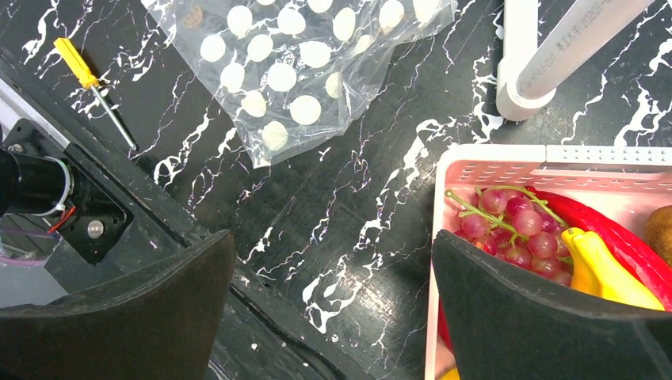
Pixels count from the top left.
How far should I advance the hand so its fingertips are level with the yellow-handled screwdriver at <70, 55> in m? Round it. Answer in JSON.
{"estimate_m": 0.28}
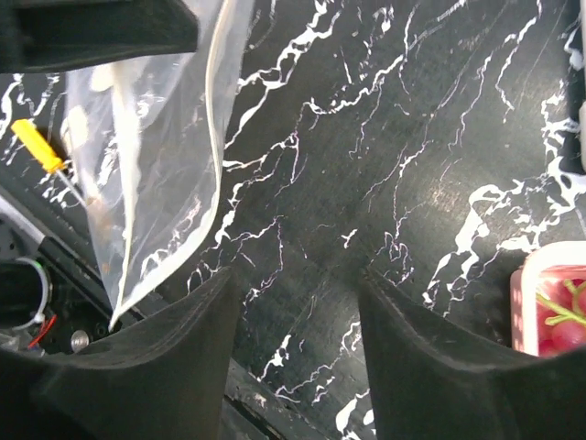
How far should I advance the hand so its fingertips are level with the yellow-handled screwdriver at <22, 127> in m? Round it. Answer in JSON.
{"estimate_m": 0.24}
